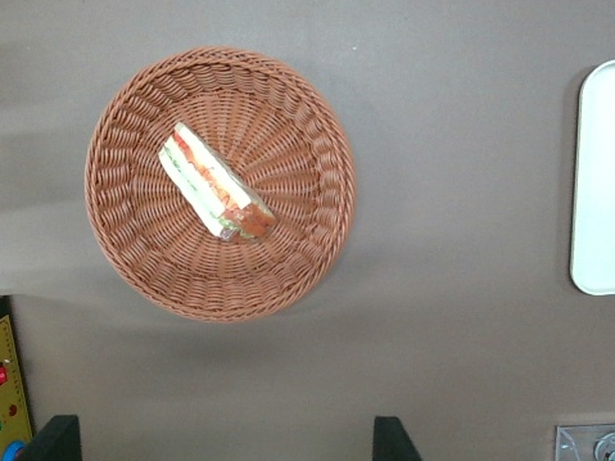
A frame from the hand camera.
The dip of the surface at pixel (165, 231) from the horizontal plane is 4 deg.
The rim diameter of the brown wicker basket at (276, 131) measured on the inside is 0.274m.
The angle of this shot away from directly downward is 10 deg.
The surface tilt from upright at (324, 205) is 38 deg.
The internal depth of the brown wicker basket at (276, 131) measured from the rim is 0.044m.
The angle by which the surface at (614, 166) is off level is 0 deg.
